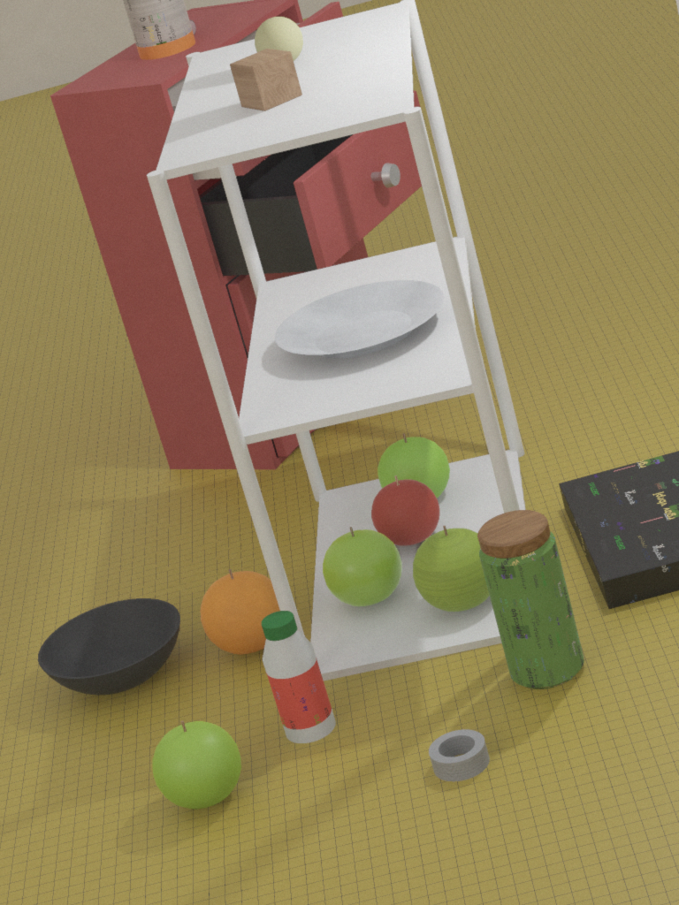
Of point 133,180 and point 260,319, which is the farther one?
point 133,180

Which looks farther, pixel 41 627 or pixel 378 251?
pixel 378 251

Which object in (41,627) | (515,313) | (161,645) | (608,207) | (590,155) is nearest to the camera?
(161,645)

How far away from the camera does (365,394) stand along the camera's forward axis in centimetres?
191.2

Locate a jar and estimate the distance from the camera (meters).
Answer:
[530,599], 1.845 meters

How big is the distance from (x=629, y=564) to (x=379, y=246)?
117.5 cm

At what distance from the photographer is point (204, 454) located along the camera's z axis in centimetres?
250.3

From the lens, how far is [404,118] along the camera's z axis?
1.77m

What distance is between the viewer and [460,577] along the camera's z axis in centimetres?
199.4

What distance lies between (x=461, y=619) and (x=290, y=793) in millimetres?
275

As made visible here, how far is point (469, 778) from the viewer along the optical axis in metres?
1.79

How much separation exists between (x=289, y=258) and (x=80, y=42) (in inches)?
91.10

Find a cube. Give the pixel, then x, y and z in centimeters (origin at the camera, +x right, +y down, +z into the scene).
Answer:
(266,79), at (-6.4, -32.9, 187.6)

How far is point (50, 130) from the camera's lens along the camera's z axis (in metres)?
4.18

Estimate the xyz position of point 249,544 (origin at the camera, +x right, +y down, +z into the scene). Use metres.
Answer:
(-0.097, 0.100, 2.302)

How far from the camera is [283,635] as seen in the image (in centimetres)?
187.4

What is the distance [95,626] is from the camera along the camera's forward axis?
215.5cm

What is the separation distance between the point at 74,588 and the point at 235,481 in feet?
0.82

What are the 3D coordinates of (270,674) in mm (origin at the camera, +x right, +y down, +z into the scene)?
(-62, 198, 1891)
